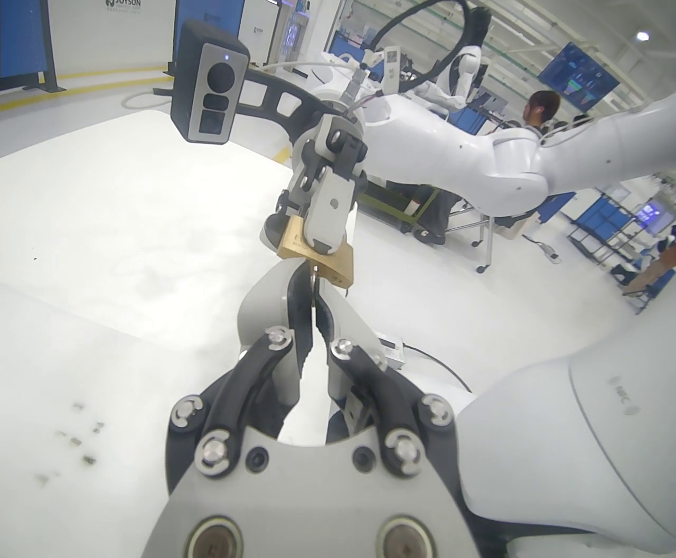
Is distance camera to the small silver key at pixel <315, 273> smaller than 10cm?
No.
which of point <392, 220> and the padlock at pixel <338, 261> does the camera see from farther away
point <392, 220>
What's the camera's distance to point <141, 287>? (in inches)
11.7
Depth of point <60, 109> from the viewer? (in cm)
148.6
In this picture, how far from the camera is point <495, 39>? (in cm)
369.1
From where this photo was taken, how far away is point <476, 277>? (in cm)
217.2
